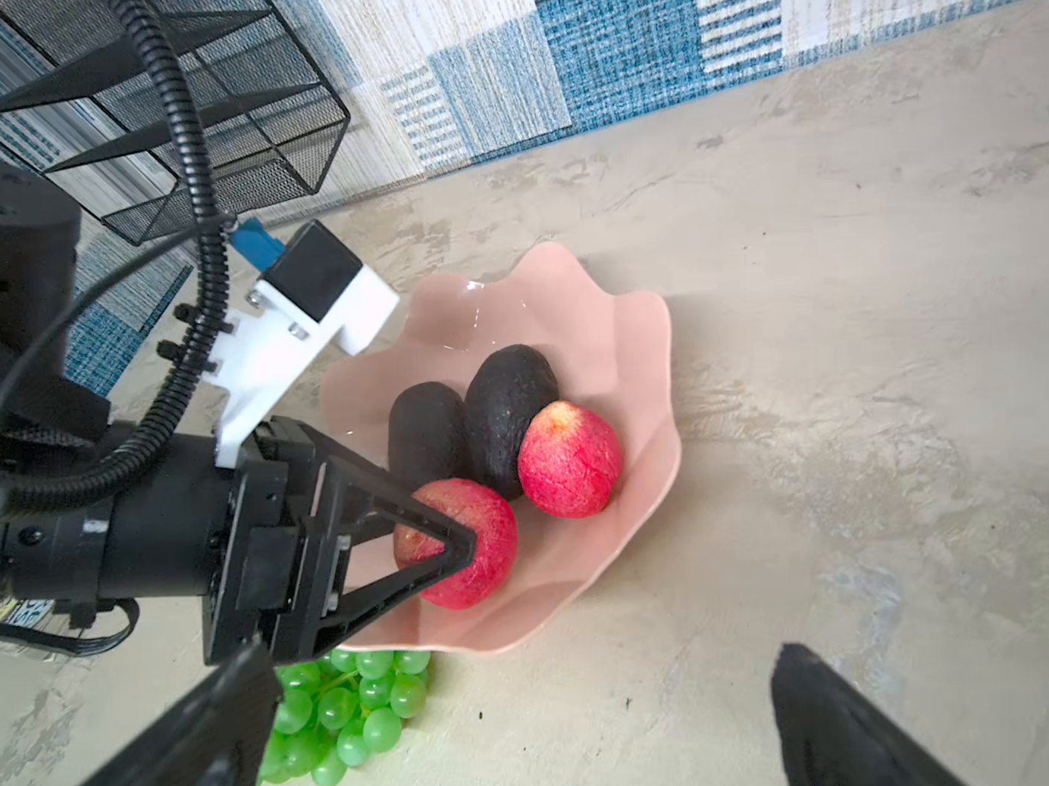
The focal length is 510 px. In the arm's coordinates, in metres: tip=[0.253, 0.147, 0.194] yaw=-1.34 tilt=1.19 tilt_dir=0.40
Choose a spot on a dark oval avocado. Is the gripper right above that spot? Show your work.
Dark oval avocado: pixel (513, 387)
Where the gripper would land: (683, 770)
Offset right in the picture ≈ -0.052 m
Offset up in the picture ≈ 0.169 m
Picture right, in the arm's axes = (cos(yaw), sin(yaw)) = (cos(-1.34), sin(-1.34)) = (0.229, -0.973)
Picture up, in the arm's axes = (-sin(yaw), cos(yaw)) = (0.973, 0.229)
Move = offset right · picture right + offset up · picture up = -0.052 · (0.229, -0.973) + 0.169 · (0.973, 0.229) = (0.153, 0.089) m
New position = tip + move = (0.253, 0.147) + (0.153, 0.089) = (0.406, 0.236) m
Length of the move = √(0.153² + 0.089²) = 0.177 m
Lined up (within 0.02 m)? 0.177 ≥ 0.02, so no
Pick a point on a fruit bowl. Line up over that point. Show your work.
Fruit bowl: pixel (604, 340)
Where the gripper would land: (683, 770)
Offset right in the picture ≈ 0.001 m
Offset up in the picture ≈ 0.204 m
Picture right, in the arm's axes = (cos(yaw), sin(yaw)) = (cos(-1.34), sin(-1.34)) = (0.229, -0.973)
Picture up, in the arm's axes = (-sin(yaw), cos(yaw)) = (0.973, 0.229)
Move = offset right · picture right + offset up · picture up = 0.001 · (0.229, -0.973) + 0.204 · (0.973, 0.229) = (0.199, 0.046) m
New position = tip + move = (0.253, 0.147) + (0.199, 0.046) = (0.452, 0.193) m
Length of the move = √(0.199² + 0.046²) = 0.204 m
Lined up already (within 0.02 m)? 0.204 ≥ 0.02, so no
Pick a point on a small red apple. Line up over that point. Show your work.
Small red apple: pixel (568, 460)
Where the gripper would land: (683, 770)
Offset right in the picture ≈ -0.021 m
Offset up in the picture ≈ 0.114 m
Picture right, in the arm's axes = (cos(yaw), sin(yaw)) = (cos(-1.34), sin(-1.34)) = (0.229, -0.973)
Picture up, in the arm's axes = (-sin(yaw), cos(yaw)) = (0.973, 0.229)
Move = offset right · picture right + offset up · picture up = -0.021 · (0.229, -0.973) + 0.114 · (0.973, 0.229) = (0.106, 0.047) m
New position = tip + move = (0.253, 0.147) + (0.106, 0.047) = (0.359, 0.194) m
Length of the move = √(0.106² + 0.047²) = 0.116 m
Lined up already (within 0.02 m)? 0.116 ≥ 0.02, so no
